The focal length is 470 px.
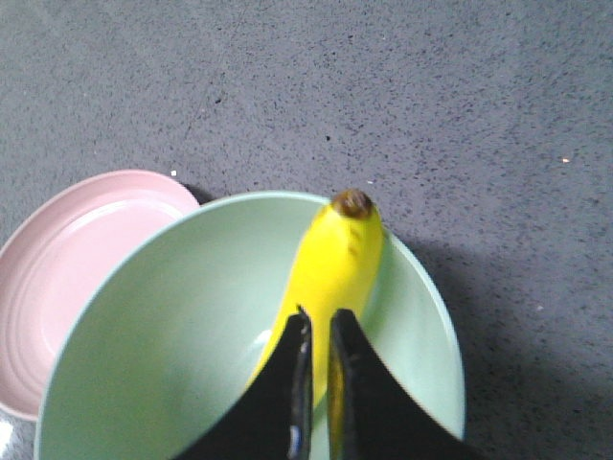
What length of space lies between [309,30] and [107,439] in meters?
0.400

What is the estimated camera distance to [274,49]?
0.480 metres

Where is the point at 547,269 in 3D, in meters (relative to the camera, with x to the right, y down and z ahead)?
(0.146, 0.031, 0.292)

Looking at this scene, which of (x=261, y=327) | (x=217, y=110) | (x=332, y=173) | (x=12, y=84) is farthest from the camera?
(x=12, y=84)

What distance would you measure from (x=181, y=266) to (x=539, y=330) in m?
0.213

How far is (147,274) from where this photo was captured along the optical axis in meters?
0.269

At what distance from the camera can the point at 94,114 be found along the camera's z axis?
511 millimetres

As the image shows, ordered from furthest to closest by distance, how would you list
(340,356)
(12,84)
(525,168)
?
(12,84), (525,168), (340,356)

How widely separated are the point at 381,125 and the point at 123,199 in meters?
0.230

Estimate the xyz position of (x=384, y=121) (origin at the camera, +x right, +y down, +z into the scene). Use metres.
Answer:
(0.062, -0.082, 0.390)

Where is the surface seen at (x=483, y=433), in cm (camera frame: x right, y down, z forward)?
(9.4, 11.6, 25.6)

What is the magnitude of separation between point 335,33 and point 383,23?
0.155 feet

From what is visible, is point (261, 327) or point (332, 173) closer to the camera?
point (261, 327)

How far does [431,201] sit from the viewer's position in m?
0.339

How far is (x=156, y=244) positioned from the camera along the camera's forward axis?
0.264 metres

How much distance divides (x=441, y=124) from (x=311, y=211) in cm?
17.8

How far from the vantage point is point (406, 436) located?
0.067 meters

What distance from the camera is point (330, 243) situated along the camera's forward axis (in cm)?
20.7

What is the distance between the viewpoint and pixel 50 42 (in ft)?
2.045

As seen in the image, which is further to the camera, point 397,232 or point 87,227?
point 87,227

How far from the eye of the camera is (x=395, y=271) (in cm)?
23.2

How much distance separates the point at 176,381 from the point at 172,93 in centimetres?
31.3
